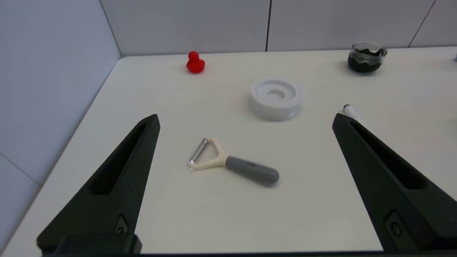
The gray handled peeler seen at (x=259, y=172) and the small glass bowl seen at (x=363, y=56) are 0.398 meters apart.
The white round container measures 0.098 meters across.
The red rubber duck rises 0.045 meters from the table.
